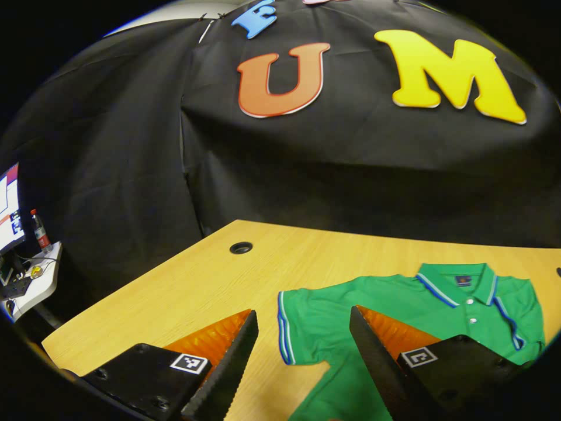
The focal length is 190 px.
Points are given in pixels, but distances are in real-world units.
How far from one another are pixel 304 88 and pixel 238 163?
0.32 meters

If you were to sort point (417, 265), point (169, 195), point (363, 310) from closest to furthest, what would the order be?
point (363, 310), point (417, 265), point (169, 195)

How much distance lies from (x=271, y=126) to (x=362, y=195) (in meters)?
0.31

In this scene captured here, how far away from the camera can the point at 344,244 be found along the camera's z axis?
0.37 meters

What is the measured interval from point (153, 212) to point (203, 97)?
49.4cm

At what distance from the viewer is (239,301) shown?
26.9 centimetres

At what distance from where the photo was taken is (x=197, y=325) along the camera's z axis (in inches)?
8.69

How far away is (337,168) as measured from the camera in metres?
0.42

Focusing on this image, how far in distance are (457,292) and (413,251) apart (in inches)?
5.65

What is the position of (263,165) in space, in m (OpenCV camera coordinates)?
(-0.051, -0.148, 0.528)

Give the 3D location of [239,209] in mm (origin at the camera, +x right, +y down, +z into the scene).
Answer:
(-143, -4, 647)

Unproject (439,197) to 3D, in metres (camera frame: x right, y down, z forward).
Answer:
(0.349, -0.036, 0.306)

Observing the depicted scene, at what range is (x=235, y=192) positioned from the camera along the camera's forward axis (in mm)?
623

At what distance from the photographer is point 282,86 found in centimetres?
40.2

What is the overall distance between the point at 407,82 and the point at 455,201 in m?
0.33

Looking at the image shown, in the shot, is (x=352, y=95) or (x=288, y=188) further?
(x=288, y=188)

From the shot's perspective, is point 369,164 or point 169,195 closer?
point 369,164

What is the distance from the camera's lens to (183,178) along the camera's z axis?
2.126 ft

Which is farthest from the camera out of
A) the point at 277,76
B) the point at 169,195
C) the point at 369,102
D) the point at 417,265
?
the point at 169,195

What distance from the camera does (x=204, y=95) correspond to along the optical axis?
505mm

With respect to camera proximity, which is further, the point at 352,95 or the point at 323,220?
the point at 323,220

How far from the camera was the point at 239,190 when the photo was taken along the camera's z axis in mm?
611

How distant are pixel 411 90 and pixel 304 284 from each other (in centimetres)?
49.8
